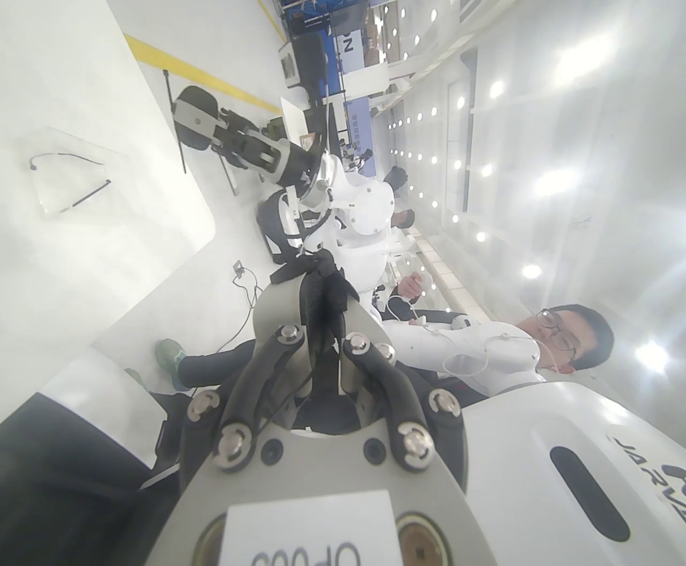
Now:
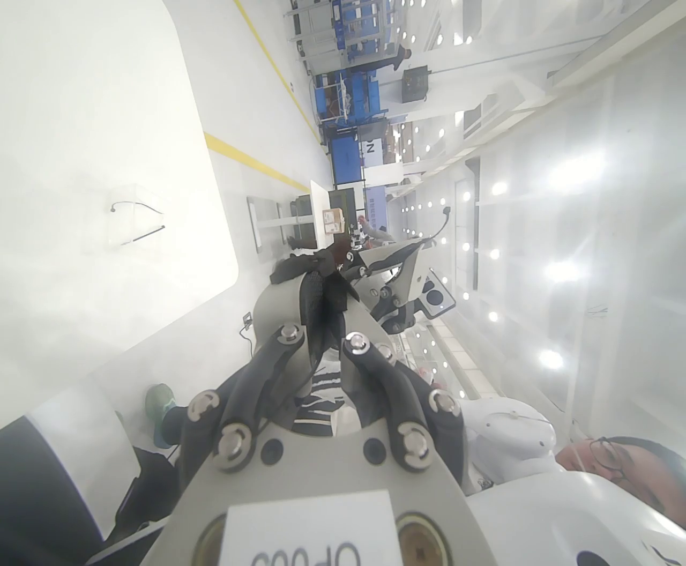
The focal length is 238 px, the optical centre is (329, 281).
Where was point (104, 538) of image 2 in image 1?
[150, 467]
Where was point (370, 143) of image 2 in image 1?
[347, 38]
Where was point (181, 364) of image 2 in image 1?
[181, 318]
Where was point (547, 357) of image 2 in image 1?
[528, 270]
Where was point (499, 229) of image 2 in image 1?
[494, 140]
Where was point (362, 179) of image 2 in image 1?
[341, 90]
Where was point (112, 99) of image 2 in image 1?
out of view
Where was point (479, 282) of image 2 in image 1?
[469, 203]
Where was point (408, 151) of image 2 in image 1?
[394, 46]
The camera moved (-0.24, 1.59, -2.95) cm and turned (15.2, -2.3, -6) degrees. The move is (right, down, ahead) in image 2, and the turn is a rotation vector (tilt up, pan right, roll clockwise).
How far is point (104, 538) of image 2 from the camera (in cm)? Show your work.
Match in image 1: (150, 467)
Lens distortion: small
Corrected for the turn = (150, 467) rotated by (-15.2, 2.3, 6) degrees = (90, 560)
Shift in y = 560 - 538 = 22 px
Pixels from centre = 560 - 281 = 279 px
Depth = (focal length · move down - pixels from centre · move ahead) / shift = (238 · 1.59 - 279 · (-2.95)) / 22 = (378.42 - (-823.05)) / 22 = 1201.47 / 22 = 54.6 cm
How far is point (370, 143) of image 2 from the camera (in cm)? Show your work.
Match in image 1: (347, 38)
Lens distortion: small
Corrected for the turn = (347, 38) rotated by (-15.2, 2.3, 6) degrees = (370, 143)
Shift in x = 370 - 370 = 0 px, too small to triangulate
Depth ≈ 602.7 cm
